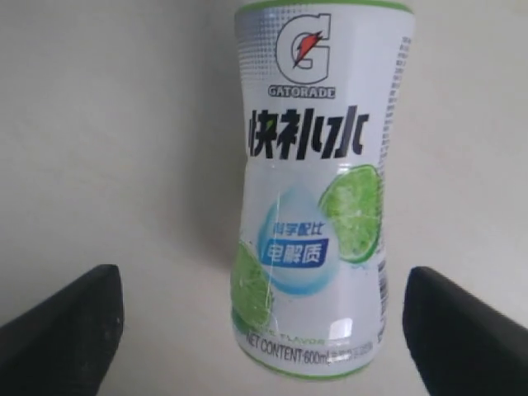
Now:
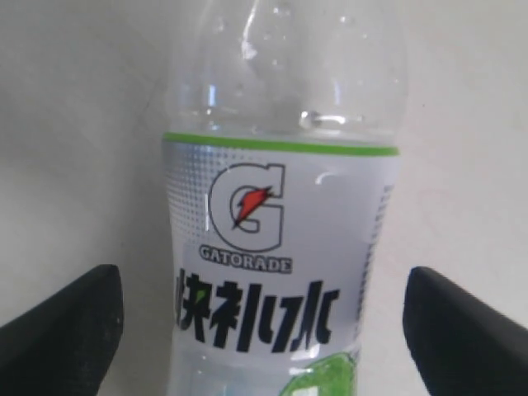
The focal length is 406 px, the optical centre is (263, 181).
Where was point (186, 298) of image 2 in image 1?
[258, 130]
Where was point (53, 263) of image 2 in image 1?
[144, 140]
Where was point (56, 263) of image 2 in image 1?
[146, 140]
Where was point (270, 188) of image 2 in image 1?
[320, 32]
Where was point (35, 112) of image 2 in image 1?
[125, 15]
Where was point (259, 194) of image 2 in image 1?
[312, 38]
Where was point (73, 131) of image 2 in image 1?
[154, 30]
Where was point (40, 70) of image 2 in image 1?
out of view
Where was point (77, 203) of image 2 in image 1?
[160, 90]
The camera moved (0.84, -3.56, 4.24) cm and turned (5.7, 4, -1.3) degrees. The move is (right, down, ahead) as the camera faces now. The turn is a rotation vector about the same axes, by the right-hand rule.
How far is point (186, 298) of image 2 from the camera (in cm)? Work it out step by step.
Same point in image 1: (258, 130)
Lens distortion: small
Corrected for the turn = (258, 130) rotated by (-5.7, -4, 1.3) degrees = (230, 170)
Disparity in y = 170 - 298 = -128 px
Pixels from centre = 170 - 181 = -11 px
Depth = (focal length * move down - pixels from centre * move ahead) / disparity = (406 * (-3.56) - (-11) * 4.24) / (-128) = (-1445.36 - (-46.64)) / (-128) = -1398.72 / (-128) = 10.9 cm
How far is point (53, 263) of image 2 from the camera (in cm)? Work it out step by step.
Same point in image 1: (144, 140)
Lens distortion: small
Corrected for the turn = (144, 140) rotated by (-5.7, -4, 1.3) degrees = (114, 177)
Disparity in y = 177 - 263 = -86 px
Pixels from centre = 177 - 181 = -4 px
Depth = (focal length * move down - pixels from centre * move ahead) / disparity = (406 * (-3.56) - (-4) * 4.24) / (-86) = (-1445.36 - (-16.96)) / (-86) = -1428.4 / (-86) = 16.6 cm
